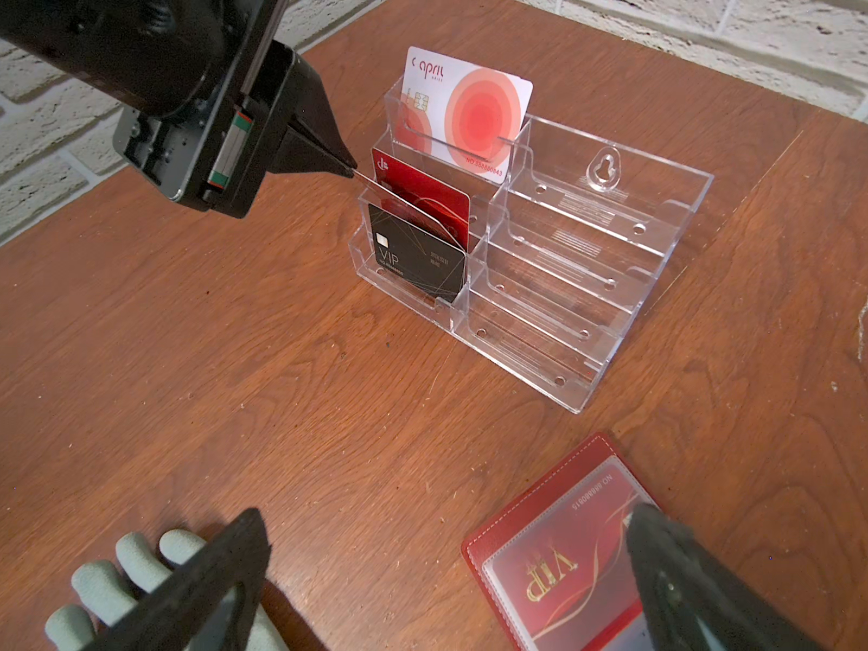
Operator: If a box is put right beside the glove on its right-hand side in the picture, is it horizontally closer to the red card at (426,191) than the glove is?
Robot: yes
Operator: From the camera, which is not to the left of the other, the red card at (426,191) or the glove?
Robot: the red card
